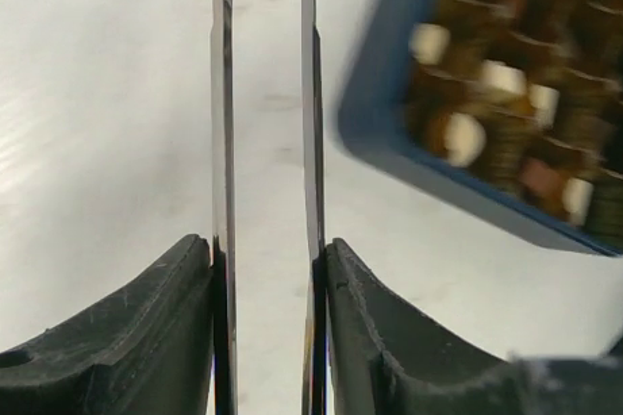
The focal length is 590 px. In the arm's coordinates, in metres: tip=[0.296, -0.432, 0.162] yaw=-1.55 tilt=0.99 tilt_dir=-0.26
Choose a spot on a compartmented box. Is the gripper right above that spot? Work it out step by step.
Compartmented box: pixel (526, 64)
Where the gripper would land: (160, 227)
Error right in the image: about 0.192 m
Error up in the image: about 0.090 m
Image right, in the arm's axes = (cos(yaw), sin(yaw)) = (cos(-1.55), sin(-1.55)) = (0.021, -1.000)
Image up, in the arm's axes = (-sin(yaw), cos(yaw)) = (1.000, 0.021)
Move = error right * image right + error up * image up = 0.192 * (0.021, -1.000) + 0.090 * (1.000, 0.021) = (0.094, -0.190) m
Goal = tip + move = (0.296, -0.432) + (0.094, -0.190) = (0.390, -0.622) m
Distance to move = sqrt(0.094^2 + (-0.190)^2) = 0.212 m
Lined up (within 0.02 m)? 0.212 >= 0.02, so no
